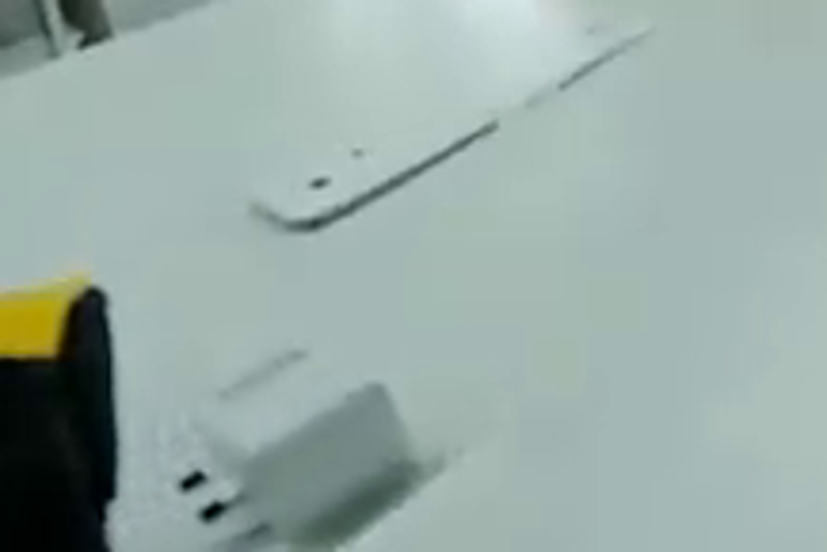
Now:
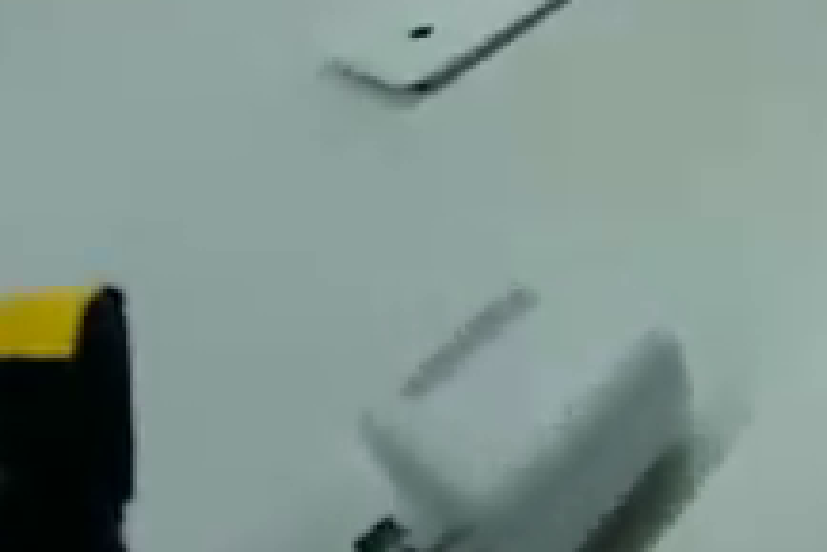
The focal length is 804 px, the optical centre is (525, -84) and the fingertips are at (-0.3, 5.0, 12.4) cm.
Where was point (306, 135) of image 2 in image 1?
[219, 256]
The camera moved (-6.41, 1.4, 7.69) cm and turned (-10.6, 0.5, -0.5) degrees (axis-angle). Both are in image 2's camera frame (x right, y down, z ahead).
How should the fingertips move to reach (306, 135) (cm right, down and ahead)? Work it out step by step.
Match in image 1: (219, 256)
Lens distortion: too large to triangulate
Estimated depth ≈ 26.4 cm
Right of the camera ≈ -7.6 cm
Down from the camera ≈ 7.6 cm
From the fingertips = (right, down, depth) - fingertips = (-7.6, 7.6, 26.4) - (-0.3, 5.0, 12.4) = (-7.3, 2.6, 14.0) cm
Between the fingers? no
